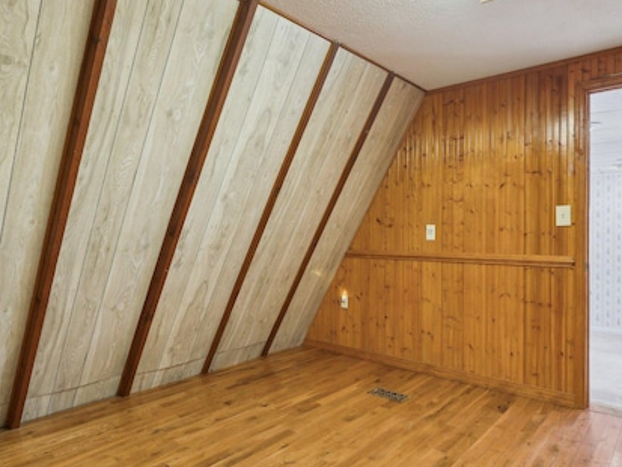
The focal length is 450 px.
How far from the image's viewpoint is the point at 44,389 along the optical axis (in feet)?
9.10

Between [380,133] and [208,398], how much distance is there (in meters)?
2.34

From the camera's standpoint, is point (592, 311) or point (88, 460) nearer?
point (88, 460)

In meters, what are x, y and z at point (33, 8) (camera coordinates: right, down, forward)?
(-1.05, -0.86, 1.83)

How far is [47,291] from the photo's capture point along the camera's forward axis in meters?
2.36

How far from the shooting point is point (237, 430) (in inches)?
105

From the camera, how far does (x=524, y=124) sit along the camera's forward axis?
3.11 meters

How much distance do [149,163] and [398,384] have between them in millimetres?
2345

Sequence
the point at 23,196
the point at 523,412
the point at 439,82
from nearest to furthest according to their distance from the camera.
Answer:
the point at 23,196
the point at 523,412
the point at 439,82

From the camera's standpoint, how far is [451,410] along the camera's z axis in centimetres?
287

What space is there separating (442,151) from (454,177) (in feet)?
0.80

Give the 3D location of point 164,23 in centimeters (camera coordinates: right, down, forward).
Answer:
(-66, -96, 214)

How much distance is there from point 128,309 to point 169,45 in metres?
1.58

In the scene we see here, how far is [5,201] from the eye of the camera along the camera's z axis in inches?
82.9

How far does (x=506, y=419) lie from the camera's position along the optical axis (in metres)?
2.71

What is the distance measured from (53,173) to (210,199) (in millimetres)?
847

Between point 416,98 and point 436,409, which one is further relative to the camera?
point 416,98

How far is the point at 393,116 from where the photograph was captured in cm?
360

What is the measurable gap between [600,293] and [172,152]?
6573 mm

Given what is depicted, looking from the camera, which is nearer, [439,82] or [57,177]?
[57,177]

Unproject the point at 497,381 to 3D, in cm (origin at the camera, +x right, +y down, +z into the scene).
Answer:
(139, 110, 322)

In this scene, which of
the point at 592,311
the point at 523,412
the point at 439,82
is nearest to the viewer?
the point at 523,412

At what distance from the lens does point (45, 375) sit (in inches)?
108
